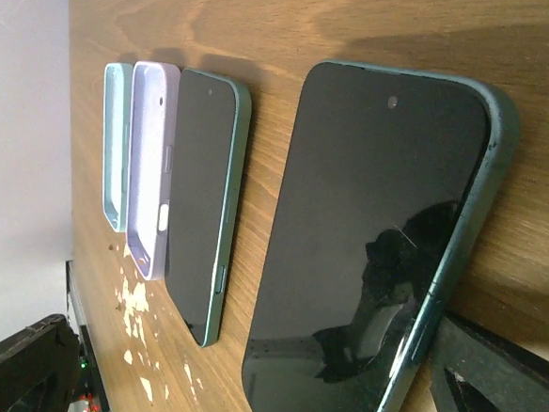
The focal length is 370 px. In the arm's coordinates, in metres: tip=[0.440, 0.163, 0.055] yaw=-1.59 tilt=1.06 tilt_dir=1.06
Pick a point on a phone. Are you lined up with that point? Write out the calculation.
Phone: at (399, 155)
Spot straight below the gripper: (339, 311)
Offset right in the image ≈ 0.020 m
Offset up in the image ≈ 0.045 m
Image right, in the arm's axes = (cos(yaw), sin(yaw)) = (cos(-1.59), sin(-1.59)) = (-0.019, -1.000)
Image up, in the arm's axes = (-sin(yaw), cos(yaw)) = (1.000, -0.019)
Move = offset right × image right + offset up × image up = 0.020 × (-0.019, -1.000) + 0.045 × (1.000, -0.019) = (0.045, -0.021) m
Goal = tip + move = (0.440, 0.163) + (0.045, -0.021) = (0.485, 0.142) m
Distance to move = √(0.045² + (-0.021)²) = 0.050 m
Lined up (within 0.02 m)? 0.050 ≥ 0.02, so no
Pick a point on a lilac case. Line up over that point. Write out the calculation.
Lilac case: at (155, 83)
Spot straight below the gripper: (339, 311)
Offset right in the image ≈ -0.174 m
Offset up in the image ≈ 0.115 m
Image right, in the arm's axes = (cos(yaw), sin(yaw)) = (cos(-1.59), sin(-1.59)) = (-0.019, -1.000)
Image up, in the arm's axes = (-sin(yaw), cos(yaw)) = (1.000, -0.019)
Move = offset right × image right + offset up × image up = -0.174 × (-0.019, -1.000) + 0.115 × (1.000, -0.019) = (0.118, 0.172) m
Goal = tip + move = (0.440, 0.163) + (0.118, 0.172) = (0.558, 0.335) m
Distance to move = √(0.118² + 0.172²) = 0.209 m
Lined up already (within 0.02 m)? 0.209 ≥ 0.02, so no
